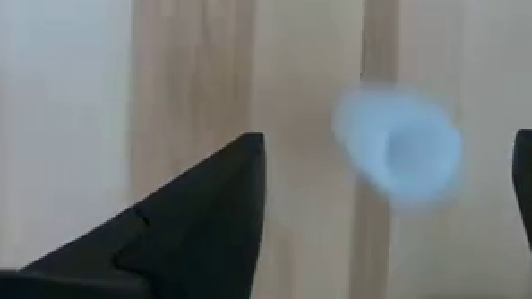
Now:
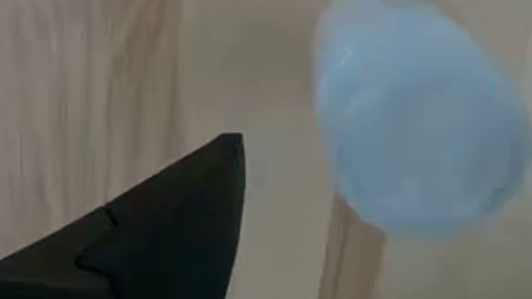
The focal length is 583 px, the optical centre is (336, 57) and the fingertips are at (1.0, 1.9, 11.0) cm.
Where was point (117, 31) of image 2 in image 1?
[211, 127]
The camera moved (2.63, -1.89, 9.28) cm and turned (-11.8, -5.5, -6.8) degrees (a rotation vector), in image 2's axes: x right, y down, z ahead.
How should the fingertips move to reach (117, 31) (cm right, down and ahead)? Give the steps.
In image 1: (211, 127)
Lens distortion: small
Corrected for the turn = (211, 127) rotated by (11.8, 5.5, 6.8) degrees = (269, -5)
Shift in x = 269 - 117 = 152 px
Pixels from centre = 269 - 336 = -67 px
Depth = (focal length * move right - pixels from centre * move ahead) / shift = (583 * 2.63 - (-67) * 9.28) / 152 = (1533.29 - (-621.76)) / 152 = 2155.05 / 152 = 14.2 cm
Right of the camera = (x - centre x) * depth / focal length = (117 - 336) * 14.2 / 583 = -5.3 cm
Down from the camera = (y - centre y) * depth / focal length = (31 - 57) * 14.2 / 583 = -0.6 cm
From the fingertips = (right, down, depth) - fingertips = (-5.3, -0.6, 14.2) - (1.0, 1.9, 11.0) = (-6.3, -2.5, 3.2) cm
Is that point where the fingertips would close? no
